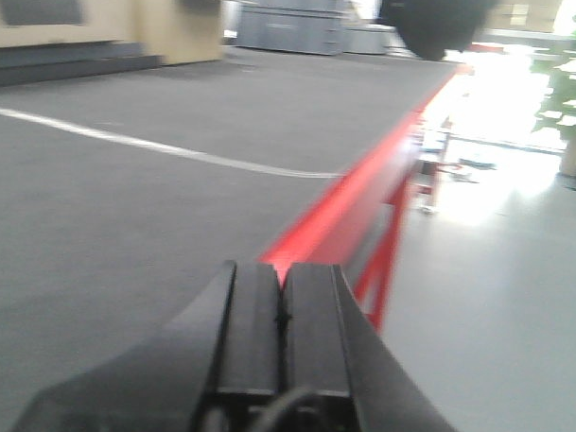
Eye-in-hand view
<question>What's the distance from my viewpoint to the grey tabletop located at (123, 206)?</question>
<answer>approx. 51.2cm</answer>
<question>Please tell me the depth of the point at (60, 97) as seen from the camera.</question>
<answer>approx. 98.2cm</answer>
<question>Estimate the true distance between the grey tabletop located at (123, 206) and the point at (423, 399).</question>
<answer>approx. 48.3cm</answer>
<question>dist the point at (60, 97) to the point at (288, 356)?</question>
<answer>approx. 106.0cm</answer>
